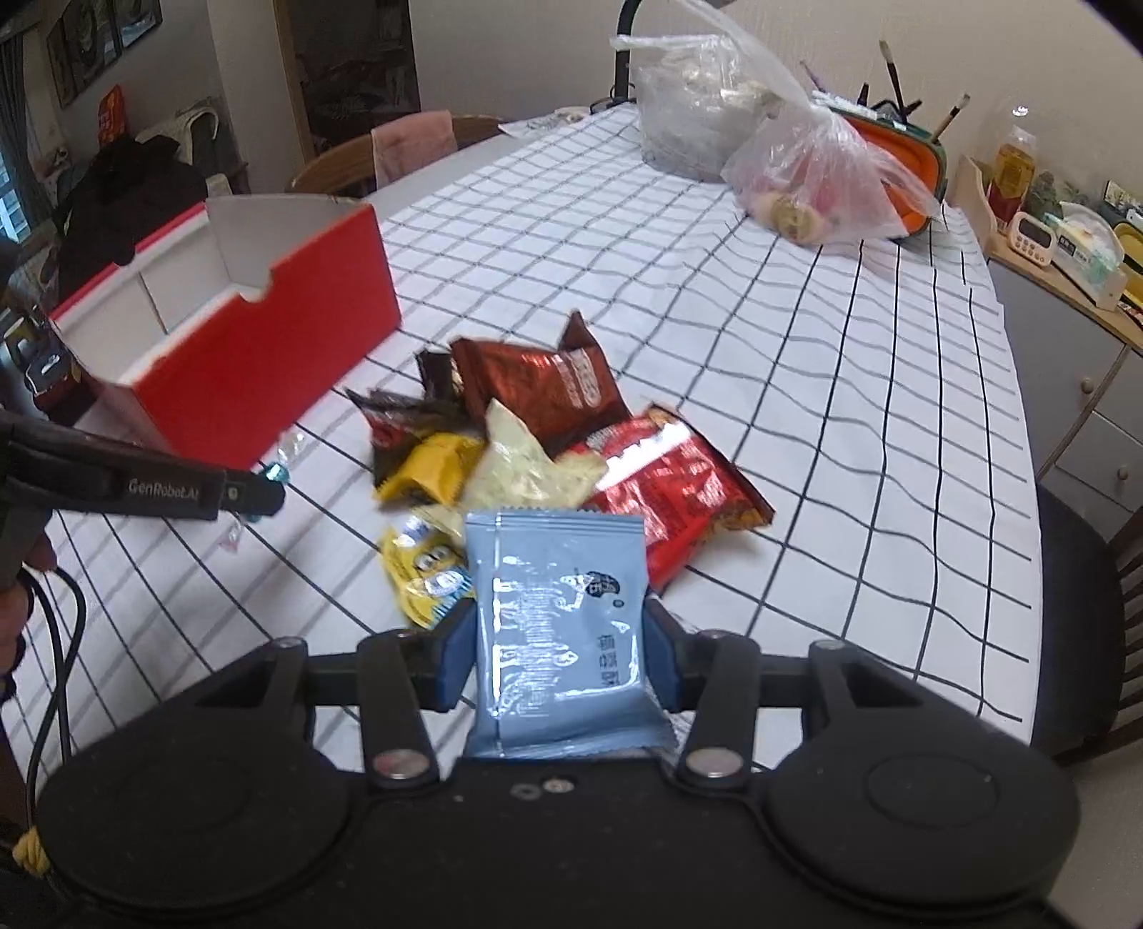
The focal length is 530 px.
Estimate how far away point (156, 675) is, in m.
0.219
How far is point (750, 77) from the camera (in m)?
0.491
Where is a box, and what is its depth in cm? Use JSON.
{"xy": [236, 314], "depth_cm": 25.8}
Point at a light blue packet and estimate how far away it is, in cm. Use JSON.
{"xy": [561, 579], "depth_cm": 14.3}
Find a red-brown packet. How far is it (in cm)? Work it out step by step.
Position in the image: (565, 394)
Endpoints: (467, 407), (609, 368)
Apparent span = sqrt((609 - 467)**2 + (407 - 368)**2) = 147 px
Real span ~ 8.0 cm
Depth = focal length * real span / apparent span = 530 * 8.0 / 147 = 28.8 cm
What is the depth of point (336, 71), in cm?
256.0
